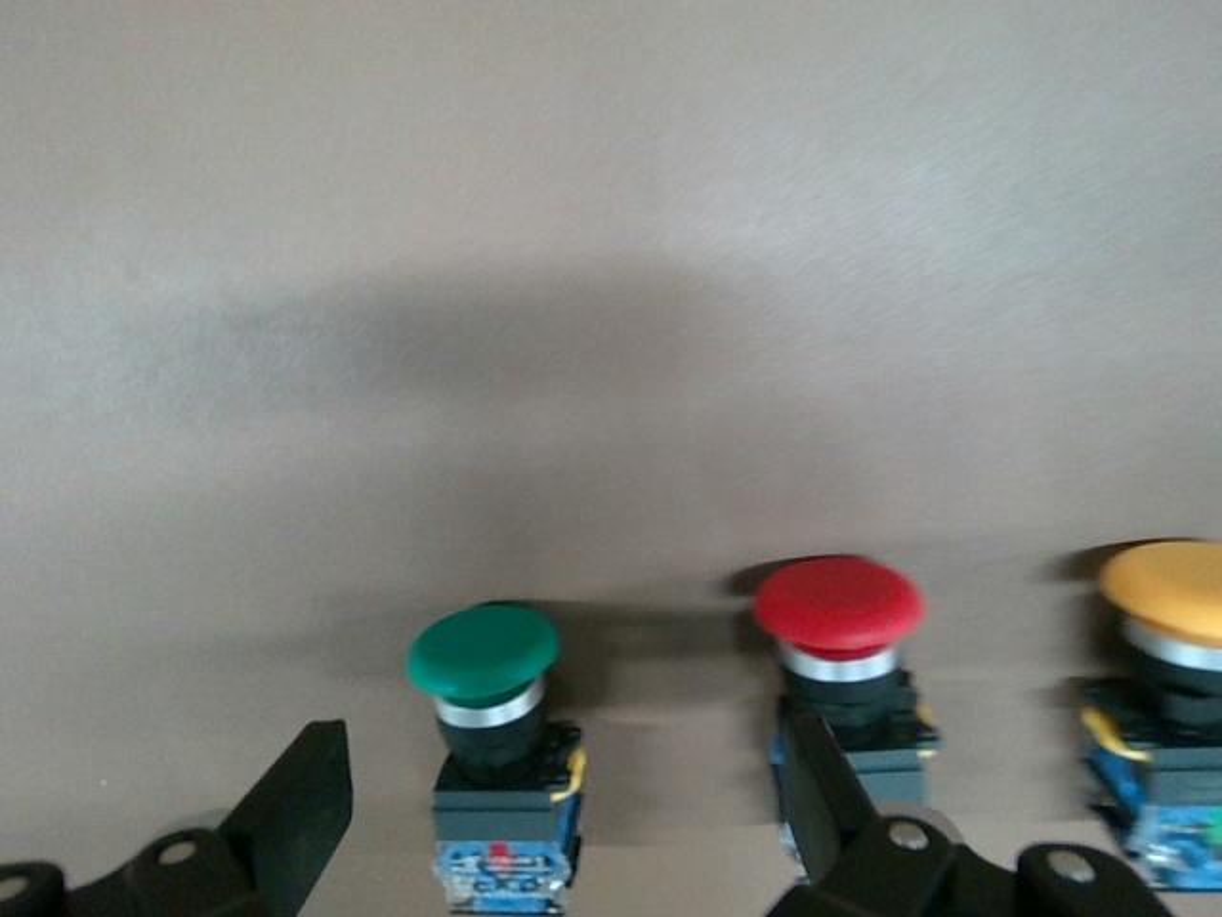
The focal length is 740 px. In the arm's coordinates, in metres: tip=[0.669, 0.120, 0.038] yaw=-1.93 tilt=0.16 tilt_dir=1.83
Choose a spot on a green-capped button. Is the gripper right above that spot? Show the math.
Green-capped button: pixel (485, 654)
Going straight down, the gripper lands at: (595, 645)
Error right in the image ≈ -0.024 m
Error up in the image ≈ 0.008 m
Image right, in the arm's axes = (cos(yaw), sin(yaw)) = (cos(-1.93), sin(-1.93)) = (-0.352, -0.936)
Image up, in the arm's axes = (-sin(yaw), cos(yaw)) = (0.936, -0.352)
Move = error right * image right + error up * image up = -0.024 * (-0.352, -0.936) + 0.008 * (0.936, -0.352) = (0.016, 0.020) m
Target = tip + move = (0.669, 0.120) + (0.016, 0.020) = (0.685, 0.140) m
Length of the move = sqrt(0.016^2 + 0.020^2) = 0.026 m
Lined up (within 0.02 m)? 0.026 >= 0.02, so no
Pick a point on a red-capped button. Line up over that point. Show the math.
Red-capped button: pixel (837, 608)
Going straight down, the gripper lands at: (595, 645)
Error right in the image ≈ 0.060 m
Error up in the image ≈ 0.023 m
Image right, in the arm's axes = (cos(yaw), sin(yaw)) = (cos(-1.93), sin(-1.93)) = (-0.352, -0.936)
Image up, in the arm's axes = (-sin(yaw), cos(yaw)) = (0.936, -0.352)
Move = error right * image right + error up * image up = 0.060 * (-0.352, -0.936) + 0.023 * (0.936, -0.352) = (0.000, -0.064) m
Target = tip + move = (0.669, 0.120) + (0.000, -0.064) = (0.669, 0.056) m
Length of the move = sqrt(0.000^2 + (-0.064)^2) = 0.064 m
Lined up before moving (within 0.02 m)? 0.064 >= 0.02, so no
